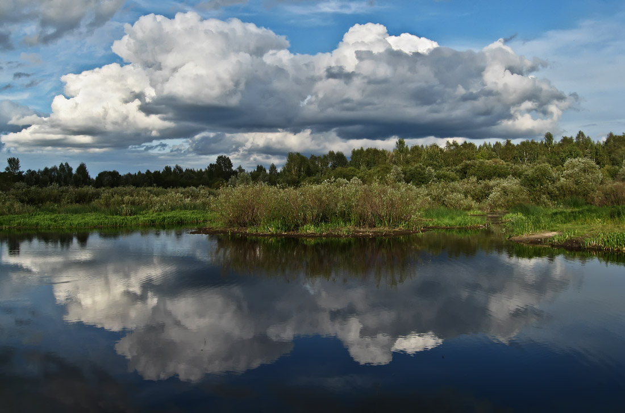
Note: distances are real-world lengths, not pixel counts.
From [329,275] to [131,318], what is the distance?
18.8 feet

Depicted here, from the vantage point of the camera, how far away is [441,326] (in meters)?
8.20

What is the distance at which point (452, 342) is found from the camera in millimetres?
7398

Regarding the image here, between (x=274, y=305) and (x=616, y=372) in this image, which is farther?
(x=274, y=305)

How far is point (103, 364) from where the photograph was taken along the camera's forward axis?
21.7 ft

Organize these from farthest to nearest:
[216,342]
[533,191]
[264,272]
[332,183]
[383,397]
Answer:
[533,191] > [332,183] > [264,272] > [216,342] > [383,397]

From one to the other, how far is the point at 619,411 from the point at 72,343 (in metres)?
8.08

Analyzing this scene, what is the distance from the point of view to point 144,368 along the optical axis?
6.45 metres

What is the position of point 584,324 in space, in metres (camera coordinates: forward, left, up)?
(8.31, -5.15, -2.23)

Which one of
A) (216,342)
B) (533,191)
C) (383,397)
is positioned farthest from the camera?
(533,191)

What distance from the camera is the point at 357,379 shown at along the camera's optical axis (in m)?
6.09

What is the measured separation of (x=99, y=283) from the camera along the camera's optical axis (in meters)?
12.0

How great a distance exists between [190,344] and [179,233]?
18.1 meters

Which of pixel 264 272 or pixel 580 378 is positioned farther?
pixel 264 272

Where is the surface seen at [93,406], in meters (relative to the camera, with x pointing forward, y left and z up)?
(5.47, 2.73, -2.49)

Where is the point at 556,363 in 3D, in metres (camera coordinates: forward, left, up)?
(6.55, -3.64, -2.35)

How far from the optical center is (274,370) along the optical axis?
638cm

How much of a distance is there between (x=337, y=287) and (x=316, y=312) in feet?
7.19

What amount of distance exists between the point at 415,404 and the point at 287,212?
1814 centimetres

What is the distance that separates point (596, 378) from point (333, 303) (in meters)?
5.03

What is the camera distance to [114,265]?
48.6 ft

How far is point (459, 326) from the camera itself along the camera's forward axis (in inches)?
323

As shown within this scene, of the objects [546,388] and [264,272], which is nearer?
[546,388]
